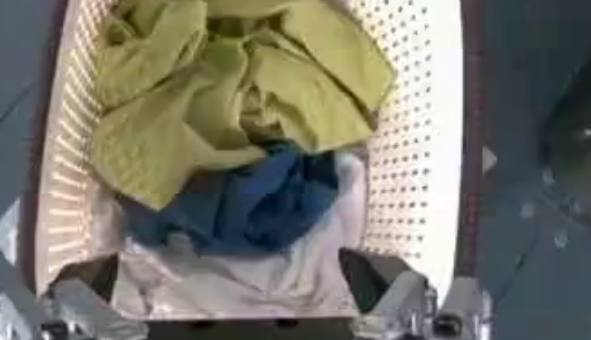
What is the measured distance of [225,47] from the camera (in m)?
0.488

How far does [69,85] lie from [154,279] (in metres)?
0.185

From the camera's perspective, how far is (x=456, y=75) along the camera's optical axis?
0.435 m

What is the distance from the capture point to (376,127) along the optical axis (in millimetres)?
541

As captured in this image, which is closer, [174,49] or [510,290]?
[174,49]

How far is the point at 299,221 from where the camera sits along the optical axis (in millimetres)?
503

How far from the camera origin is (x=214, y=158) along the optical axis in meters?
0.469

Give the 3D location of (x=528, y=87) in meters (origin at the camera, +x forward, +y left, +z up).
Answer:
(0.691, -0.252, 0.092)

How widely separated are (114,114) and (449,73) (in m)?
0.257

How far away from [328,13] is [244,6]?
74 mm

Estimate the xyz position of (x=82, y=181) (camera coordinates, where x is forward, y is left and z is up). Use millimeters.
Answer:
(444, 165, -9)

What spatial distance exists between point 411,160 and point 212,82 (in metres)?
0.167

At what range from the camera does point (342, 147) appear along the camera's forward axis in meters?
0.540

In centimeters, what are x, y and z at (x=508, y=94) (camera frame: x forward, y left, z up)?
(68.4, -22.8, 8.3)

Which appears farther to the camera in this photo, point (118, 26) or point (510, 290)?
point (510, 290)

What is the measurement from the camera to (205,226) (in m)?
0.467

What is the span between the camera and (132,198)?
0.490m

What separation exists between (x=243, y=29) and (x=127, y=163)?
0.158 metres

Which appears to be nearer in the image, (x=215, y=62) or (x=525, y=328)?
(x=215, y=62)

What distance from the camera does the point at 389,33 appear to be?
1.711ft
